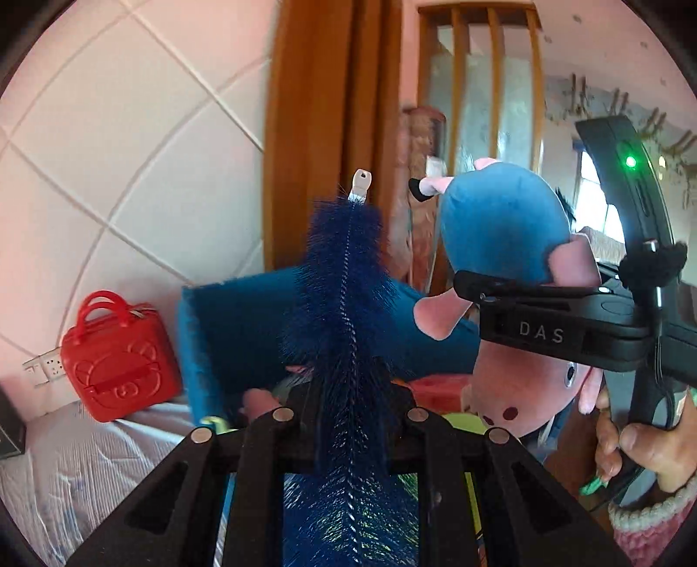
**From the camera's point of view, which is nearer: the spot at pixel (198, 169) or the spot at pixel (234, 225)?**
spot at pixel (198, 169)

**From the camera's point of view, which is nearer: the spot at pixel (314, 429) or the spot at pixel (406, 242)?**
spot at pixel (314, 429)

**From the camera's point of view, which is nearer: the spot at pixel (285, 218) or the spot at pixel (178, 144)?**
spot at pixel (178, 144)

